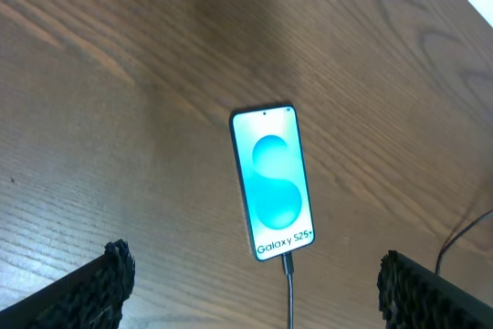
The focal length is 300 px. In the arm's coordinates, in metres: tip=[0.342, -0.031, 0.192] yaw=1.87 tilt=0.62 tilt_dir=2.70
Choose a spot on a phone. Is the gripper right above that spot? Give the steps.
Phone: pixel (263, 124)
Spot straight below the gripper: (162, 198)
Error right in the picture ≈ 0.099 m
Error up in the picture ≈ 0.072 m
Picture right, in the arm's axes = (cos(yaw), sin(yaw)) = (cos(1.87), sin(1.87)) = (-0.295, 0.956)
Picture up, in the arm's axes = (-sin(yaw), cos(yaw)) = (-0.956, -0.295)
Move = error right * picture right + error up * picture up = 0.099 * (-0.295, 0.956) + 0.072 * (-0.956, -0.295) = (-0.098, 0.073) m
Target = tip + move = (0.342, -0.031) + (-0.098, 0.073) = (0.244, 0.042) m
Length of the move = sqrt((-0.098)^2 + 0.073^2) = 0.122 m
Lined up (within 0.02 m)? 0.122 >= 0.02, so no
